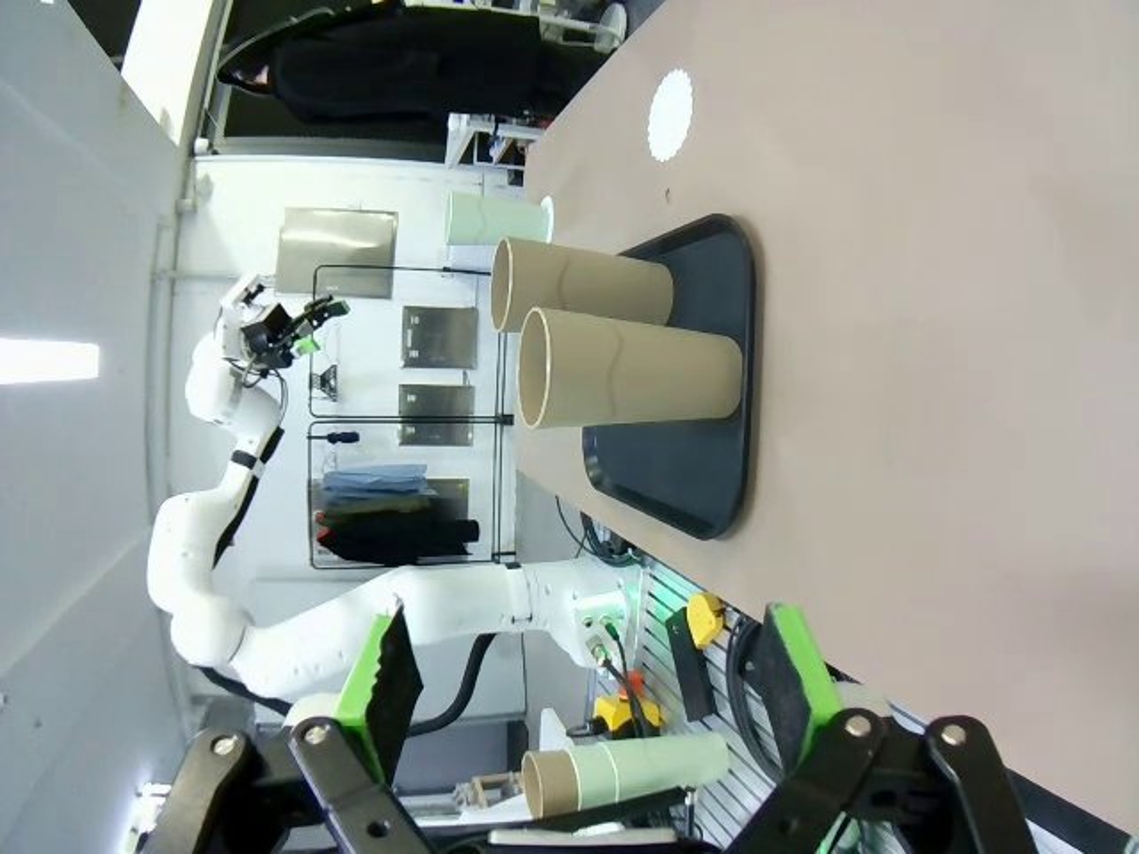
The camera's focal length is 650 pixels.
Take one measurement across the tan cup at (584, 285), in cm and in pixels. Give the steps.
Actual span ≈ 16.9 cm
Endpoints: (492, 285), (671, 285)
Apparent span = 671 − 492 = 179 px
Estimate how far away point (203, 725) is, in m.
3.861
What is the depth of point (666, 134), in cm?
59.2
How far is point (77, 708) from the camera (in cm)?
228.1
